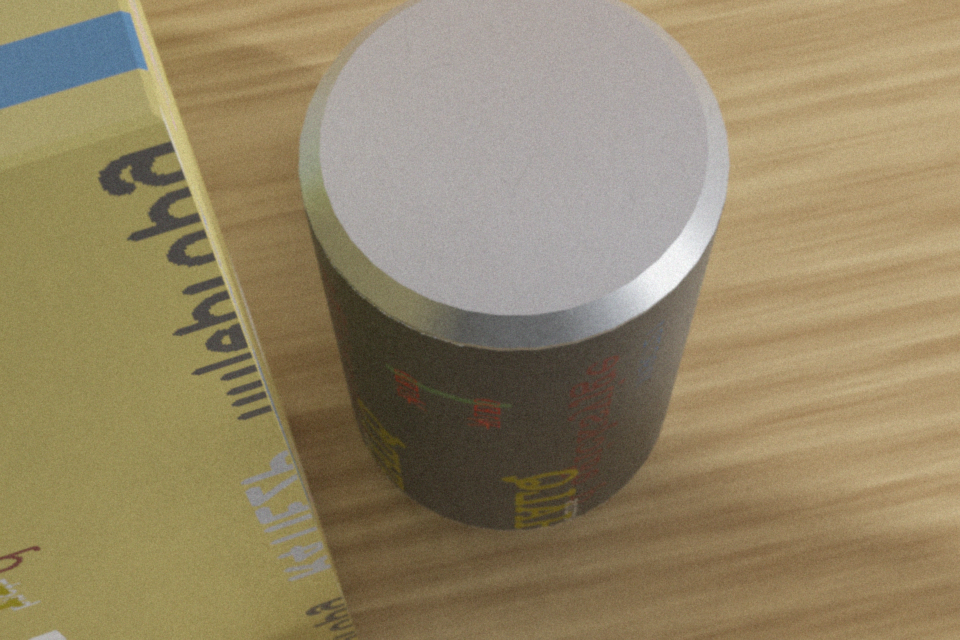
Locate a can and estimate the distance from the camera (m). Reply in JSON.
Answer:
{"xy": [512, 245], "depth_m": 0.249}

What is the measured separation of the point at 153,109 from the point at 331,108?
12.4cm

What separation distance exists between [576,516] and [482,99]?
0.375 ft

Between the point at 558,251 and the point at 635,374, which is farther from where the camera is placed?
the point at 635,374

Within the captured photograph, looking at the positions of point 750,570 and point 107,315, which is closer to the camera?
point 107,315

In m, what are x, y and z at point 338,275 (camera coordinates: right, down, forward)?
(-0.024, -0.007, 0.255)

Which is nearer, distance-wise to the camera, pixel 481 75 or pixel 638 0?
pixel 481 75

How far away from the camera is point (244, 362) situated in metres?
0.189

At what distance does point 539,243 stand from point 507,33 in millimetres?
42

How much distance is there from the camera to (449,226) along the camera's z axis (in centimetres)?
25.1

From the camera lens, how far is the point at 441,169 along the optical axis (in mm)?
256

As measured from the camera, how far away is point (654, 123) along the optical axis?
0.849ft

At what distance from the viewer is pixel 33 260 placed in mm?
152

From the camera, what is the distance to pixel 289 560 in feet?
0.866

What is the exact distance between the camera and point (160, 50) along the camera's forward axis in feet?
1.308

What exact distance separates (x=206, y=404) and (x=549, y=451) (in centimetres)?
11.0

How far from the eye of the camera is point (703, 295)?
1.204 ft

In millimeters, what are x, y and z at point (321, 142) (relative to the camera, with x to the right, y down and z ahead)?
(-27, -30, 258)
